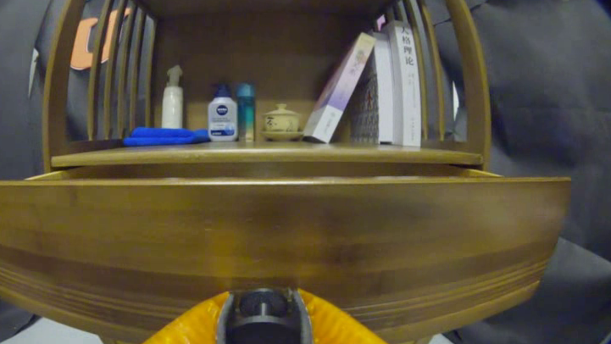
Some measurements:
**Give me the depth of the counter at (269, 153).
A. 25cm
B. 14cm**
A

**Find the distance between the point at (58, 246) and the counter at (269, 153).
A. 52cm
B. 32cm
C. 20cm**
C

**Check: the drawer at (263, 242) nearer than 6cm to camera?
A. No
B. Yes**
A

**How far off is the point at (58, 246) from whoever took this picture?
A. 5cm
B. 23cm
C. 11cm**
C

